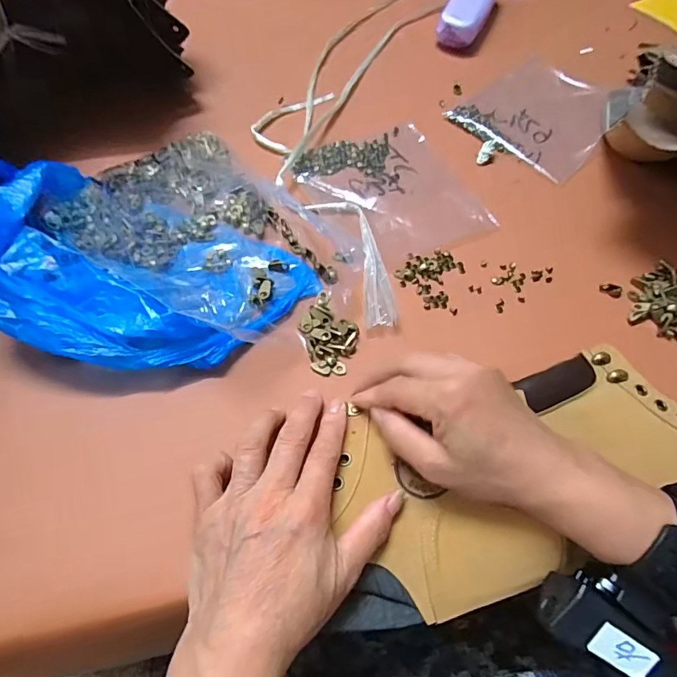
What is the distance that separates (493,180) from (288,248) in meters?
0.21

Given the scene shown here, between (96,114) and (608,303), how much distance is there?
0.50 m

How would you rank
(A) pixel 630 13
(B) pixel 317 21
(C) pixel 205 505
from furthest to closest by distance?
(B) pixel 317 21 → (A) pixel 630 13 → (C) pixel 205 505

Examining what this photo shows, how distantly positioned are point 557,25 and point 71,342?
66.3 cm

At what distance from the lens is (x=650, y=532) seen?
0.725 ft

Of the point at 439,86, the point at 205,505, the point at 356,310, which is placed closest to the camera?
the point at 205,505

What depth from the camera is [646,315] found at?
14.26 inches

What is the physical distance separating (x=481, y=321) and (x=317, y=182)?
7.65 inches

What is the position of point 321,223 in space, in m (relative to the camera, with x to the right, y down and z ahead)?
(-0.014, -0.096, 0.395)

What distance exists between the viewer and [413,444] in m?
0.26

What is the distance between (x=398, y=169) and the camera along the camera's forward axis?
44.3 cm

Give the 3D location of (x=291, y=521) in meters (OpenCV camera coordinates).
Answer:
(-0.024, 0.096, 0.238)

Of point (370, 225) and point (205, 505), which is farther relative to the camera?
point (370, 225)

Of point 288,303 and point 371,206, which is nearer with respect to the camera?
point 288,303

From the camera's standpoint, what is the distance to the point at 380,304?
35.4 centimetres

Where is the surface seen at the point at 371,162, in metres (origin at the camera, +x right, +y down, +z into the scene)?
(0.032, -0.166, 0.447)

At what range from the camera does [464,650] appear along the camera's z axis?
0.42 metres

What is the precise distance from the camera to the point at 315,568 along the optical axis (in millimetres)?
230

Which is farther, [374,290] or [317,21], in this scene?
[317,21]

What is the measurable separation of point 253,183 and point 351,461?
263 millimetres

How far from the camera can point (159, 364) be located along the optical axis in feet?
1.01

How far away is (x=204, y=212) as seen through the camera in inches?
15.89

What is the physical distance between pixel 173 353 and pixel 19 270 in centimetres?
11.5
